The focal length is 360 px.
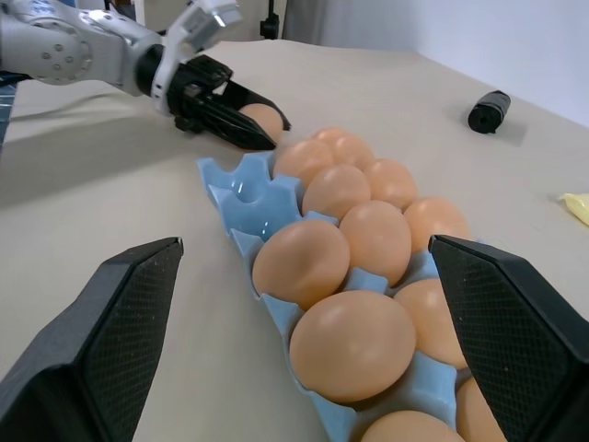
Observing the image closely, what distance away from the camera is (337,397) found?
0.136 meters

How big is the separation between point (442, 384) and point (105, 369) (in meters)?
0.126

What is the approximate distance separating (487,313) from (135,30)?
1.164 ft

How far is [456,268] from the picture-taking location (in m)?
0.089

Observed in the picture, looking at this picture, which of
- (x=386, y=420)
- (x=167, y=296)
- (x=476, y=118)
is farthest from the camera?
(x=476, y=118)

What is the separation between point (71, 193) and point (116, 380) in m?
0.237

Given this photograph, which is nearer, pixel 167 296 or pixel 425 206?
pixel 167 296

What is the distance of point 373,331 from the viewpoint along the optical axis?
14.0cm

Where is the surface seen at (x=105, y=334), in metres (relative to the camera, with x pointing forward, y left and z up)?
(0.060, 0.030, -0.019)

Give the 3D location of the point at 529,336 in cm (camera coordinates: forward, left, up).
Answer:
(6.4, -4.2, -2.1)

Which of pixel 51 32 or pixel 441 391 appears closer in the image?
pixel 441 391

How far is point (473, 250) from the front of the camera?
3.25 inches

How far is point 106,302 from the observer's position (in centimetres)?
6.4

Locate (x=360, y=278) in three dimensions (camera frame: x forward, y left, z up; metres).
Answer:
(0.175, -0.034, -0.028)

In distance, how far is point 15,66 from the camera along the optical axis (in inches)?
11.06

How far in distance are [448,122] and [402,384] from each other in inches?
17.86

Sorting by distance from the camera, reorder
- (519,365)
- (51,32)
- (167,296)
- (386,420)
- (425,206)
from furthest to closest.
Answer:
(51,32) → (425,206) → (386,420) → (167,296) → (519,365)

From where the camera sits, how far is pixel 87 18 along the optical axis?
306 mm

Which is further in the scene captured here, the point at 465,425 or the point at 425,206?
the point at 425,206

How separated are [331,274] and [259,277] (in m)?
0.034

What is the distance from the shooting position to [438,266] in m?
0.099

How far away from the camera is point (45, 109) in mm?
362

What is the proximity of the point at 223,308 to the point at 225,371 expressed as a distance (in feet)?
0.123
